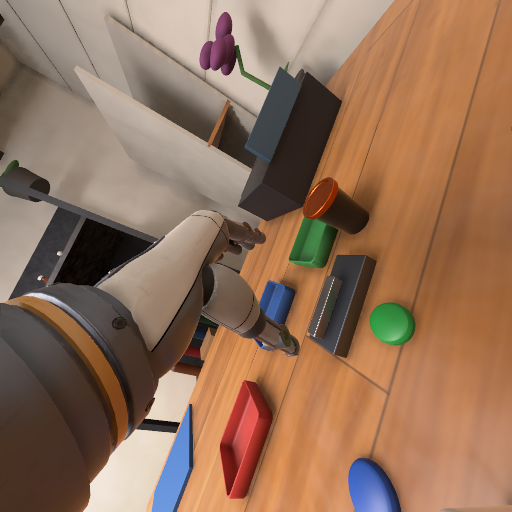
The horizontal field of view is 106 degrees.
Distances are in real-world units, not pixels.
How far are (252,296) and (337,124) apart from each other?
60.4cm

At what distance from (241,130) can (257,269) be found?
1.044 metres

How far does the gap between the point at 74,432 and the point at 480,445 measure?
0.226 m

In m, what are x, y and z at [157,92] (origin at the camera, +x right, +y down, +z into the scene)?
(-0.613, -1.017, 1.191)

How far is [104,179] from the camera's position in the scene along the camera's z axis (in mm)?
1670

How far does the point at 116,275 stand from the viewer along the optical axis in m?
0.075

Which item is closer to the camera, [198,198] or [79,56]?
[79,56]

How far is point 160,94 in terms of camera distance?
1198 millimetres

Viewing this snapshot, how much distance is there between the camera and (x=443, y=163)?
0.223m

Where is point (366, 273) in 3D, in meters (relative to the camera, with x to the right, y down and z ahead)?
(0.141, 0.022, 0.244)

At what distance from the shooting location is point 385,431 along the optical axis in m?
0.175

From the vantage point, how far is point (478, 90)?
220 mm

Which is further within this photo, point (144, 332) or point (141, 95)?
point (141, 95)

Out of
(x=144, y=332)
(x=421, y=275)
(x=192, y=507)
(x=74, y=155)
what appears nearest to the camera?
(x=144, y=332)

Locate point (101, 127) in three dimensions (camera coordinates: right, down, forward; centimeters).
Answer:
(-133.8, -111.3, 165.8)

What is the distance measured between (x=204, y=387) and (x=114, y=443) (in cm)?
72.9

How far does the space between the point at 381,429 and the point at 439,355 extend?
8.8 cm

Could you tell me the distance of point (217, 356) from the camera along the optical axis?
0.658 meters

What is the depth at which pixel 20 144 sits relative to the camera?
1490mm

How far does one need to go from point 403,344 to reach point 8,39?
8.664 feet

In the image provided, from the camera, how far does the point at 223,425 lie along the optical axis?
44.0cm

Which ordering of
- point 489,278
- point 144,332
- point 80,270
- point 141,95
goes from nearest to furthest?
point 144,332, point 489,278, point 80,270, point 141,95

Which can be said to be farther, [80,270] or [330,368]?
[80,270]
